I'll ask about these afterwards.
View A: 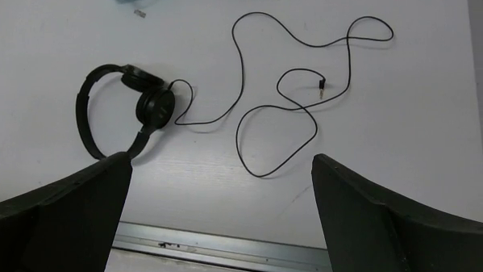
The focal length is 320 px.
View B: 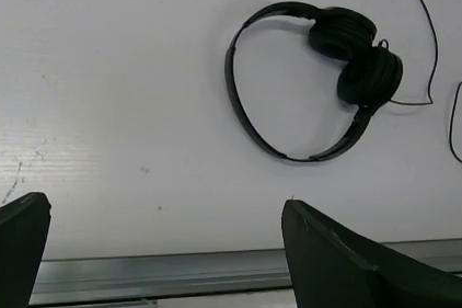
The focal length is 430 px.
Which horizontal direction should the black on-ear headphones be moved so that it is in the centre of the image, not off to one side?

left

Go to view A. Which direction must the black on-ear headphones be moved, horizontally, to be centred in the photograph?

right

